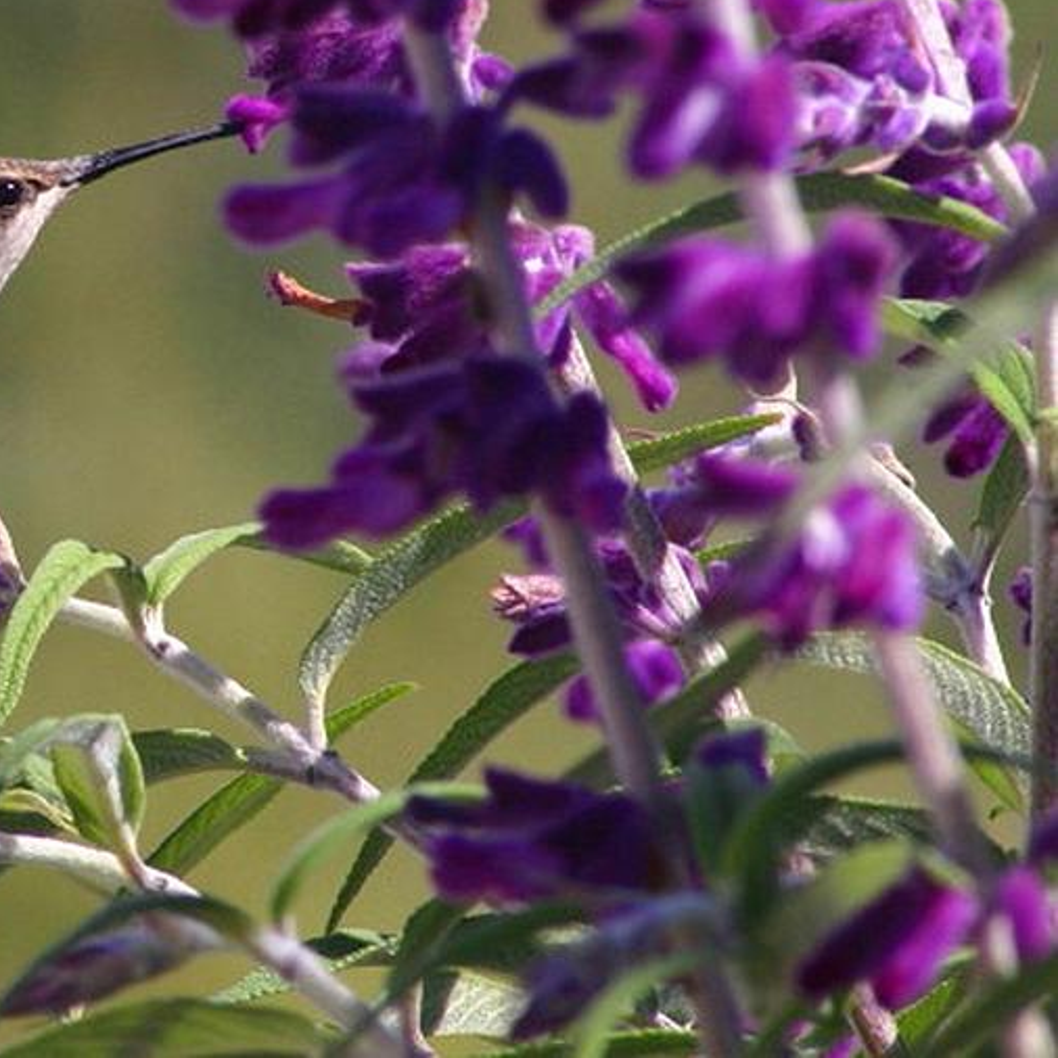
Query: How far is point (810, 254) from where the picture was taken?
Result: Estimated at 30.9 cm.
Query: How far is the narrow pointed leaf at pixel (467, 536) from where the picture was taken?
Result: Estimated at 40.8 cm.
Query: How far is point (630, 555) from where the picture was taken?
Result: Estimated at 40.8 cm.
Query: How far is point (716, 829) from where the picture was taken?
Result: Estimated at 31.8 cm.
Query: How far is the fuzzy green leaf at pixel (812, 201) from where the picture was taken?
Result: Estimated at 38.4 cm.
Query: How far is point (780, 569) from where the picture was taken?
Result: Estimated at 31.0 cm.
